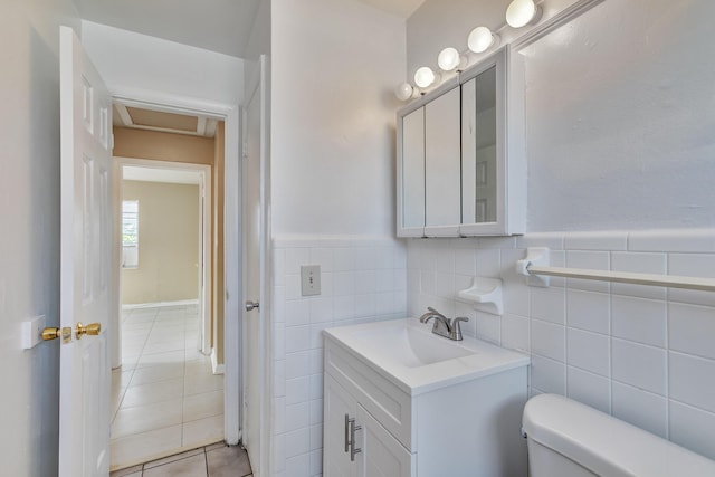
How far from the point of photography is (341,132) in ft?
5.07

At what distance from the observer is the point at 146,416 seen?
2258 millimetres

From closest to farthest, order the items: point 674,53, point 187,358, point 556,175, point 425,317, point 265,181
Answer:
point 674,53 < point 556,175 < point 425,317 < point 265,181 < point 187,358

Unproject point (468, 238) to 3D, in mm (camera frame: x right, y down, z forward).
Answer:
(439, 0, 1312)

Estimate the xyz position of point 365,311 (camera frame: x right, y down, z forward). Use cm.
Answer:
(4, 35, 159)

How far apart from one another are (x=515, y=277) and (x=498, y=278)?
0.07 metres

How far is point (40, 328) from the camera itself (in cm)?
115

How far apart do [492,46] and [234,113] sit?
1.47m

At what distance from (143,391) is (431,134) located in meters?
2.83

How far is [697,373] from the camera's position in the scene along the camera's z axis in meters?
0.72

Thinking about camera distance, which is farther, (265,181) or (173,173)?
(173,173)

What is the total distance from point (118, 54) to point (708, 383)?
261cm

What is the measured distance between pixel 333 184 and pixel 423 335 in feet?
2.52

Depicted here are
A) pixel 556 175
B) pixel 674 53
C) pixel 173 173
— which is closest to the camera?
pixel 674 53

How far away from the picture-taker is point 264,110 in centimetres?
148

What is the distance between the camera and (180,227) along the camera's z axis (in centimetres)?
592

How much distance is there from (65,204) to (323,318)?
1.00 meters

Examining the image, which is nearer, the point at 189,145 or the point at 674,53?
the point at 674,53

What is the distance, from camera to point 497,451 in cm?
100

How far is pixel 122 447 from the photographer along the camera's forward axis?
1932 mm

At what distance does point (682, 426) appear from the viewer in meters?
0.74

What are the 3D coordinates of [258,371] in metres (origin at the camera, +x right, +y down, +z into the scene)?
(-0.48, 0.64, 1.61)

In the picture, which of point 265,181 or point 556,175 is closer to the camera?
point 556,175
